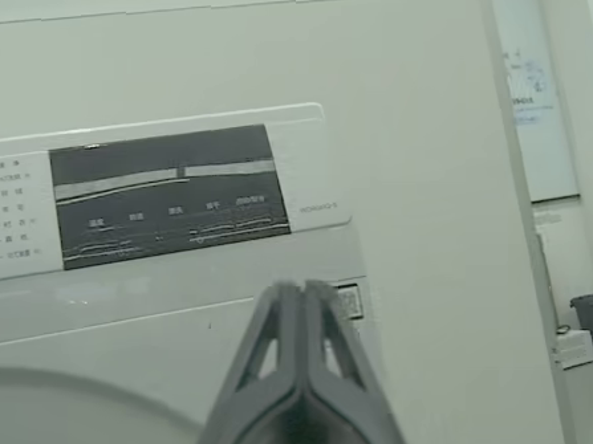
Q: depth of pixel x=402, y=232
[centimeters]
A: 108.5 centimeters
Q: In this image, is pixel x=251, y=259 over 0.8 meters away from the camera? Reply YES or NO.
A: NO
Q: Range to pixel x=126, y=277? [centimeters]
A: 41.1 centimeters
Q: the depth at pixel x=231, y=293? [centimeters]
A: 42.5 centimeters
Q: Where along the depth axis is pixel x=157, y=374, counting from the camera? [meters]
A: 0.406 meters
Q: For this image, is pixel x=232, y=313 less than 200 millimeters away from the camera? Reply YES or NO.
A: NO
